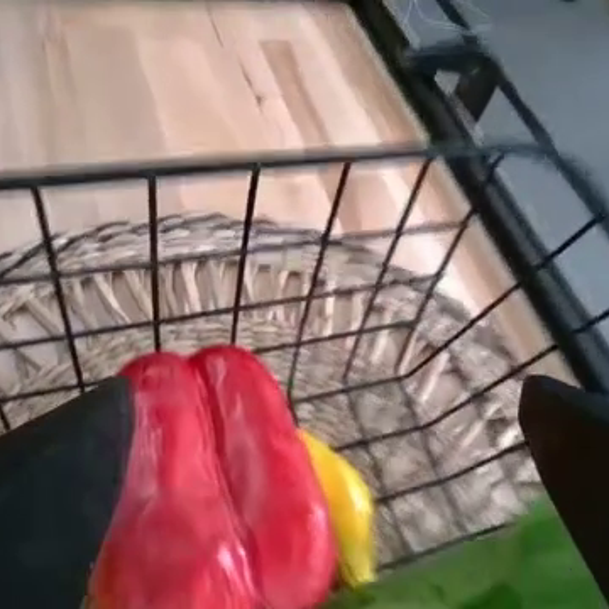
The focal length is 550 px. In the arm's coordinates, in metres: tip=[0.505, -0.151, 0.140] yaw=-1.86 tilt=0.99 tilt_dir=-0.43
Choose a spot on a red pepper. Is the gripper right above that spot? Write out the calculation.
Red pepper: pixel (219, 542)
Spot straight below the gripper: (290, 471)
Offset right in the image ≈ -0.018 m
Offset up in the image ≈ -0.017 m
Image right, in the arm's axes = (cos(yaw), sin(yaw)) = (cos(-1.86), sin(-1.86)) = (-0.285, -0.958)
Image up, in the arm's axes = (-sin(yaw), cos(yaw)) = (0.958, -0.285)
Move = offset right × image right + offset up × image up = -0.018 × (-0.285, -0.958) + (-0.017) × (0.958, -0.285) = (-0.011, 0.022) m
Goal = tip + move = (0.505, -0.151) + (-0.011, 0.022) = (0.494, -0.129) m
Length of the move = √((-0.011)² + 0.022²) = 0.025 m
Lined up (within 0.02 m)? 0.025 ≥ 0.02, so no
